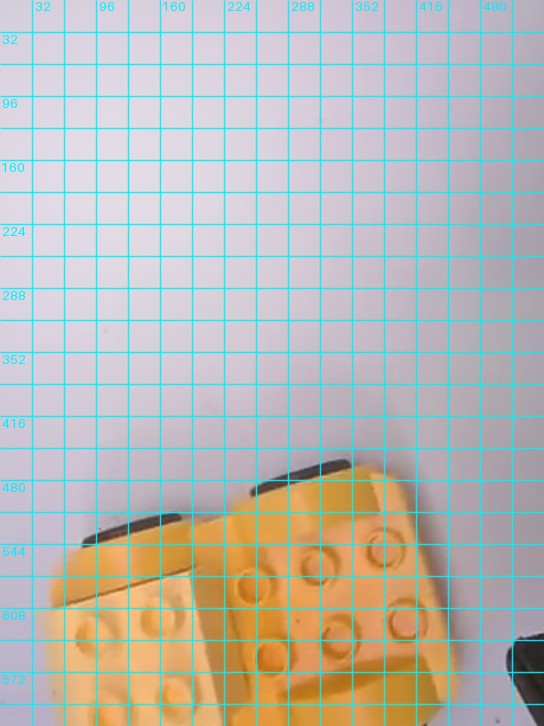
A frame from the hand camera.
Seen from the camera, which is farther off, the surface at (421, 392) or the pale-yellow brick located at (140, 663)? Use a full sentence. Comparing the pale-yellow brick located at (140, 663) and the surface at (421, 392), the more distant object is the surface at (421, 392).
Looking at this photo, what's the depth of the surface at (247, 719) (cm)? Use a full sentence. From where the picture was taken, the surface at (247, 719) is about 16.8 centimeters away.
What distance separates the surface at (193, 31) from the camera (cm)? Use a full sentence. The range from the camera to the surface at (193, 31) is 22.5 centimeters.
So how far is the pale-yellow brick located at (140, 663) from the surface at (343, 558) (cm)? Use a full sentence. The segment joining the pale-yellow brick located at (140, 663) and the surface at (343, 558) has a length of 4.9 centimeters.
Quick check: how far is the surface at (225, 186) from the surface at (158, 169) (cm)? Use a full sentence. The direct distance between the surface at (225, 186) and the surface at (158, 169) works out to 2.4 centimeters.
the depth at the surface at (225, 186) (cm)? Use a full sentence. The image puts the surface at (225, 186) at a depth of 21.3 centimeters.
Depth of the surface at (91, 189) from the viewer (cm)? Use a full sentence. The surface at (91, 189) has a depth from the camera of 22.7 centimeters.
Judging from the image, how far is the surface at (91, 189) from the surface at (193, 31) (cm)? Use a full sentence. The segment joining the surface at (91, 189) and the surface at (193, 31) has a length of 6.2 centimeters.
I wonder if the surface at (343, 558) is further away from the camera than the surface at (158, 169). no
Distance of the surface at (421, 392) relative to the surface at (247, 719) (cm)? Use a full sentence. Measured point to point, the surface at (247, 719) and the surface at (421, 392) are 8.7 centimeters apart.
